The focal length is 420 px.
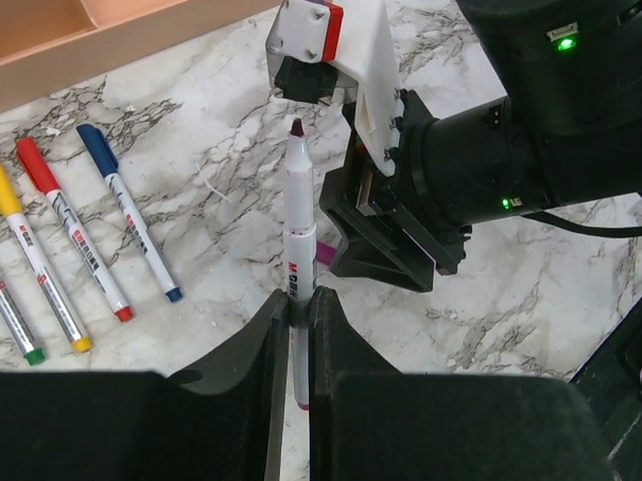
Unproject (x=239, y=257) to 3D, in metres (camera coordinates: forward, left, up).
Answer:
(0.308, 0.060, -0.013)

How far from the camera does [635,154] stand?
15.1 centimetres

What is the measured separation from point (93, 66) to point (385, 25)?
0.233 meters

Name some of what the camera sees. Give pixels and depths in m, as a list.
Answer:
- purple-tipped pen (301, 220): 0.118 m

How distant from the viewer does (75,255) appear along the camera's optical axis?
279 mm

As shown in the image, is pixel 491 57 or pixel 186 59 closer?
pixel 491 57

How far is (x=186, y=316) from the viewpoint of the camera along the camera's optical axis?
28.8 cm

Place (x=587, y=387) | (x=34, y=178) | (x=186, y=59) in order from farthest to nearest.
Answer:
(x=587, y=387) → (x=186, y=59) → (x=34, y=178)

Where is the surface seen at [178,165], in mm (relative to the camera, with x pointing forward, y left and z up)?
(313, 107, 56)

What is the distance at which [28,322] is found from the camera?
0.262 metres

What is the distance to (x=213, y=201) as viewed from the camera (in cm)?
31.3

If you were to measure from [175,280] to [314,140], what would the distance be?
6.23 inches

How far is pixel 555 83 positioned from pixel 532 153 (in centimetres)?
5.0

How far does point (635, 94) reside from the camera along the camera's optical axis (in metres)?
0.127

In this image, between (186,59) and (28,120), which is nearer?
(28,120)

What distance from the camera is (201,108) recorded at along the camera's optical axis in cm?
32.9

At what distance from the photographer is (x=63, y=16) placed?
0.287m
